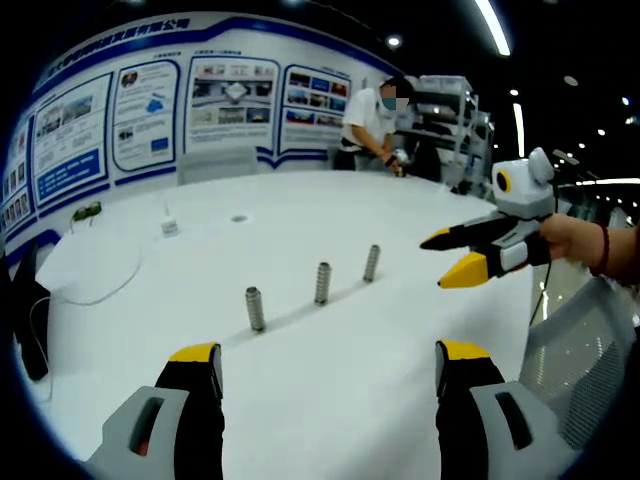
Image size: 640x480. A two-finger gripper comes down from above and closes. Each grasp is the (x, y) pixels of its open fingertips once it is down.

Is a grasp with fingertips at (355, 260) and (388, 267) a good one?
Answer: Yes

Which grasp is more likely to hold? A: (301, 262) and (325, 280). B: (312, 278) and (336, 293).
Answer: B

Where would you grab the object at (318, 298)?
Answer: [[313, 279], [333, 293]]

